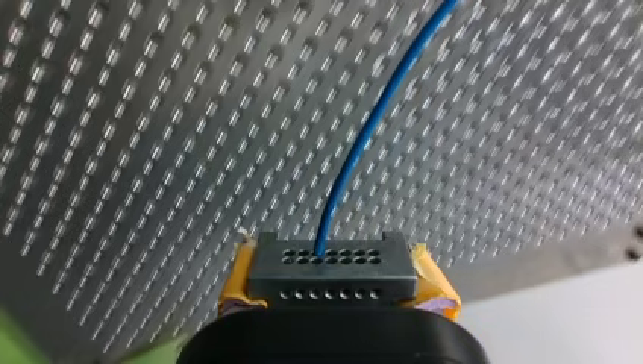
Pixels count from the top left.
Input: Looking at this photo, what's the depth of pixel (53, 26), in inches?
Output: about 9.0 inches
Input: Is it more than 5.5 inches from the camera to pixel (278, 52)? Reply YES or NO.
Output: YES
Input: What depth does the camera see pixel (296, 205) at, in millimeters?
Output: about 329 millimeters
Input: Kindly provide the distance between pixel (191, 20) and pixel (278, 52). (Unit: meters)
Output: about 0.048 meters
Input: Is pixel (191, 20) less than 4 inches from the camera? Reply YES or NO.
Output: NO
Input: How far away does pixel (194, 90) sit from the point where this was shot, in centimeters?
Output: about 26.3 centimeters
